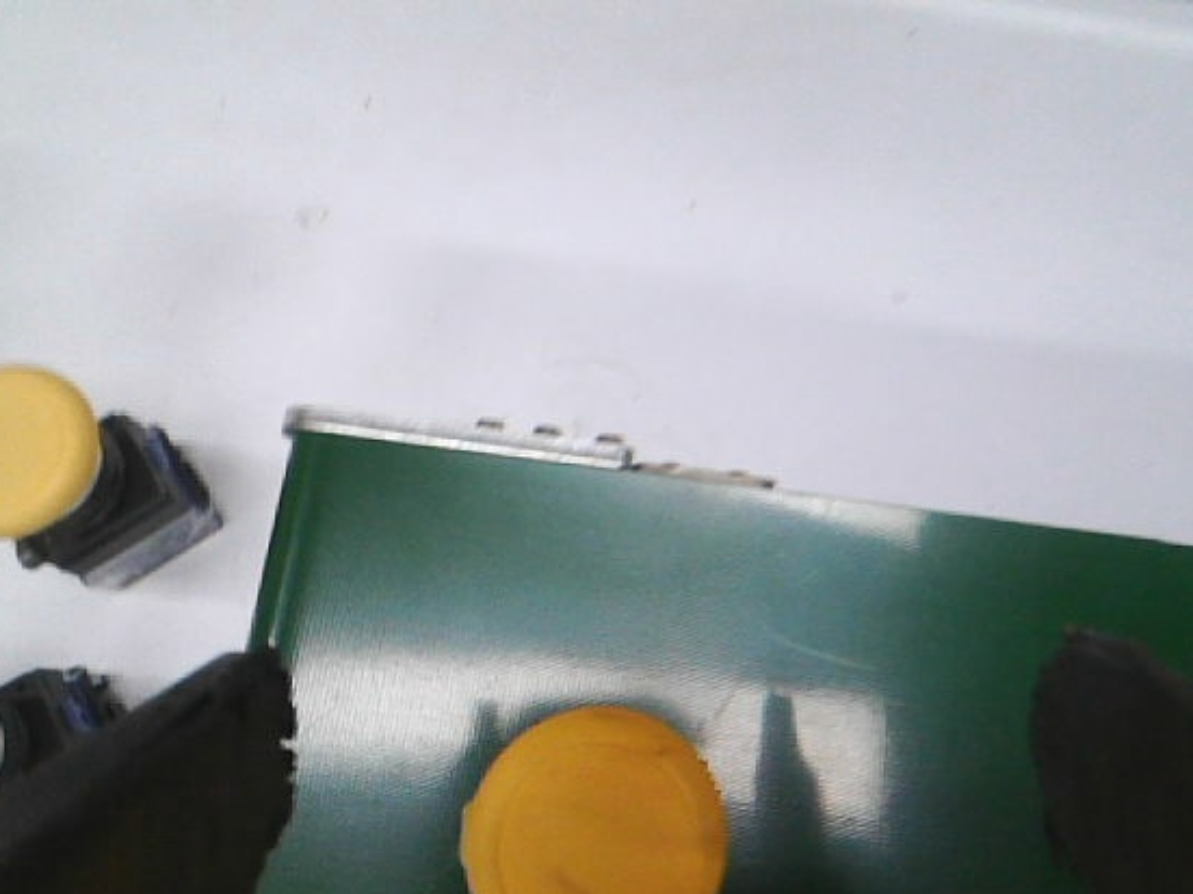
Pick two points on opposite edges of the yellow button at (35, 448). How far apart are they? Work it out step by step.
Actual size ≈ 3.5 cm
Opposite edges: (35, 369), (35, 531)
Size in the image = 531 - 369 = 162 px
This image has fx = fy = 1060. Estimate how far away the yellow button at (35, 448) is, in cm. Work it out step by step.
Depth = focal length * actual size / size in the image = 1060 * 3.5 / 162 = 22.9 cm
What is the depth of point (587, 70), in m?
0.34
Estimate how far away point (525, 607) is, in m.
0.23
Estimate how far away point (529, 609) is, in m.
0.23
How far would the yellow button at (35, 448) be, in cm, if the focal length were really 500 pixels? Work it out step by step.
Depth = focal length * actual size / size in the image = 500 * 3.5 / 162 = 10.8 cm
